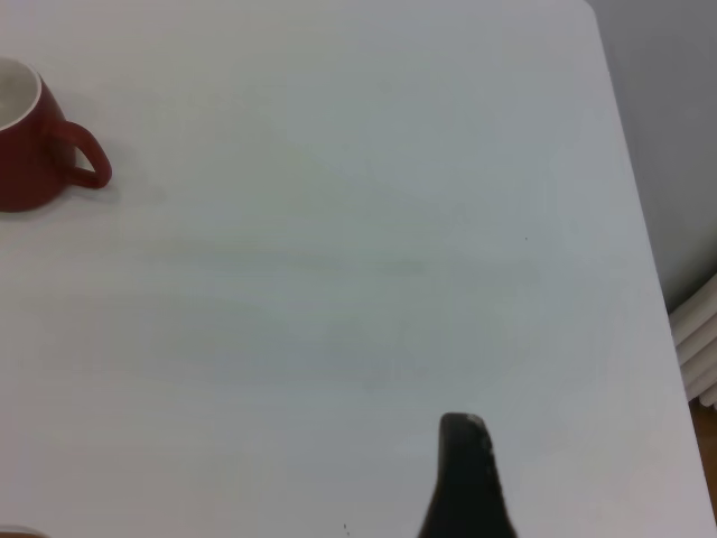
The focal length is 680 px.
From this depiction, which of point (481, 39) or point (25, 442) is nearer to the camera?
point (25, 442)

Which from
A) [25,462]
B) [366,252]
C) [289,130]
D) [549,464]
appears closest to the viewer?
[25,462]

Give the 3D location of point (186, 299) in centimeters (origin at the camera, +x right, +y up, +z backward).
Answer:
(-12.5, -1.9, -51.5)

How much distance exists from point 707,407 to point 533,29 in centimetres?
90.0

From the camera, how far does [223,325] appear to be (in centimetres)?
50.7

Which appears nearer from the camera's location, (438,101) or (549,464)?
(549,464)

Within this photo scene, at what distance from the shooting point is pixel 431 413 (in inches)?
19.24

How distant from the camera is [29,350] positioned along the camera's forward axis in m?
0.48

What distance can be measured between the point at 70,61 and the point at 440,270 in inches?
15.10

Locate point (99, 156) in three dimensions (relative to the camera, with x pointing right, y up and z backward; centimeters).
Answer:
(-18.8, 8.8, -51.0)

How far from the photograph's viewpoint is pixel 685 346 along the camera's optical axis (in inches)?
43.97

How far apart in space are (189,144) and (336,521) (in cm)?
33.4

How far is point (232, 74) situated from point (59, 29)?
0.546 ft

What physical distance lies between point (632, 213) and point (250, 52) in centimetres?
37.7

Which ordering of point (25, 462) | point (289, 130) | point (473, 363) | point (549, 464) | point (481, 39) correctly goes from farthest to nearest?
point (481, 39)
point (289, 130)
point (473, 363)
point (549, 464)
point (25, 462)

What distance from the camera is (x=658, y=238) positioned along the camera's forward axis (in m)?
1.04

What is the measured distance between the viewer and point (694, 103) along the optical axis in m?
0.82

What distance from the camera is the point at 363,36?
0.67m

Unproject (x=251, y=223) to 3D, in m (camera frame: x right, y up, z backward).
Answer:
(-0.082, 0.042, -0.553)

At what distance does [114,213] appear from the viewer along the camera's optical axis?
1.793 ft

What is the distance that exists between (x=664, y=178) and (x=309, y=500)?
2.336ft

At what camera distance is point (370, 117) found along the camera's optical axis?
2.039 feet
